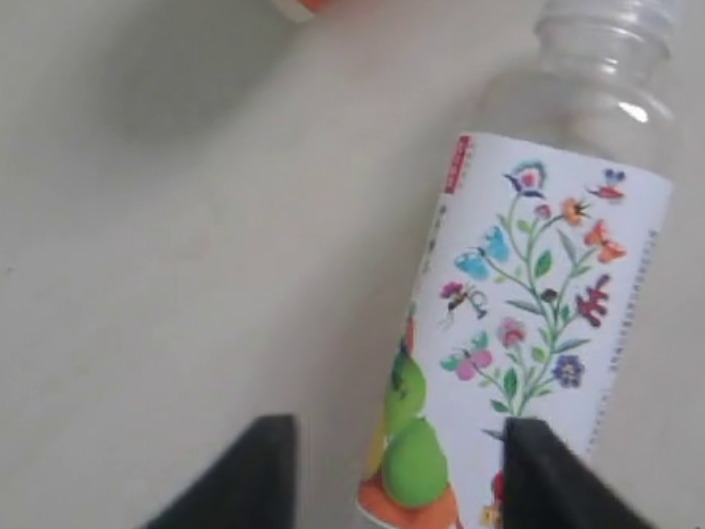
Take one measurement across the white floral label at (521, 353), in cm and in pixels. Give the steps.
Real span ≈ 5.7 cm
Opposite edges: (408, 319), (612, 382)
Apparent span = √((612 - 408)² + (382 - 319)²) = 214 px
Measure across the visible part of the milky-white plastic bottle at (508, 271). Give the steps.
Real span ≈ 5.7 cm
Opposite edges: (428, 247), (633, 309)
Apparent span = √((633 - 428)² + (309 - 247)²) = 214 px
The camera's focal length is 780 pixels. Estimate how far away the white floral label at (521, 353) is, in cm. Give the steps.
Depth = focal length · real span / apparent span = 780 · 5.7 / 214 = 20.8 cm
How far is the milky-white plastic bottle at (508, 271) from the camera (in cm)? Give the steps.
Depth = focal length · real span / apparent span = 780 · 5.7 / 214 = 20.8 cm
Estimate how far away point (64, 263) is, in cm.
30.1
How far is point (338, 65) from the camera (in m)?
0.279
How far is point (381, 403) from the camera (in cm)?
27.6
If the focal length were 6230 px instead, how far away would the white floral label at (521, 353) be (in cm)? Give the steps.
Depth = focal length · real span / apparent span = 6230 · 5.7 / 214 = 165.9 cm
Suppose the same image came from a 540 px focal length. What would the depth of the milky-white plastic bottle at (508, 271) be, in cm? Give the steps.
Depth = focal length · real span / apparent span = 540 · 5.7 / 214 = 14.4 cm
